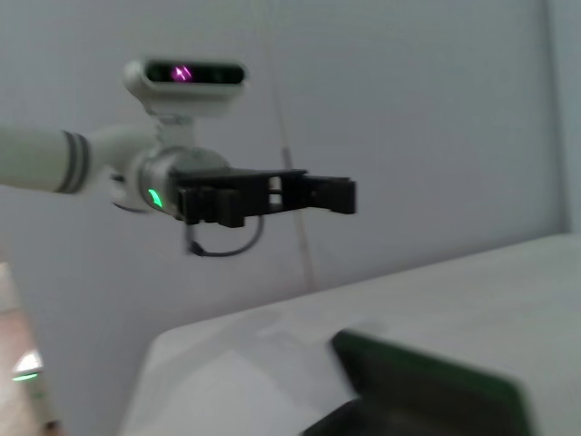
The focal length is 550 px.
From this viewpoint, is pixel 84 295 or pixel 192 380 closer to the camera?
pixel 192 380

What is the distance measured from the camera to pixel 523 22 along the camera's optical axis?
0.802 meters

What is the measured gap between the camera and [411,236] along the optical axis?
0.830m

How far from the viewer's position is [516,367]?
516 millimetres

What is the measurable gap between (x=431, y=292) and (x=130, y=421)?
0.408 meters

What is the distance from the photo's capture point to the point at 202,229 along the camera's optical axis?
0.770m

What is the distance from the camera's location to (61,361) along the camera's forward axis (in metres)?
0.771

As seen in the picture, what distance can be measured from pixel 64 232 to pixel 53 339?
0.500ft

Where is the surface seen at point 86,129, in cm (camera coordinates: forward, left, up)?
(70.6, 26.8, 11.5)

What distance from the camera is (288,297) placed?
814 mm

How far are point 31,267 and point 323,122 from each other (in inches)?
17.29

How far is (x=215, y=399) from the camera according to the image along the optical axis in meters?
0.563

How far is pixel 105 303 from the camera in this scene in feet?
2.518

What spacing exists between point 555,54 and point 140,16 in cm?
58.9

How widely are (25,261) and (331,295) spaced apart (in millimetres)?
419

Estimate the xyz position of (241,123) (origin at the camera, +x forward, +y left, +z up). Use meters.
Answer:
(0.738, 0.074, 0.128)

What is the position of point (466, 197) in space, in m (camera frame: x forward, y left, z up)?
(0.836, -0.257, 0.033)

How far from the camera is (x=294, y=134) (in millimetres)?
754

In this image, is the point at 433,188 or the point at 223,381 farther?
the point at 433,188

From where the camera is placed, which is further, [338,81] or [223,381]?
[338,81]

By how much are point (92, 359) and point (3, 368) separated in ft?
5.735
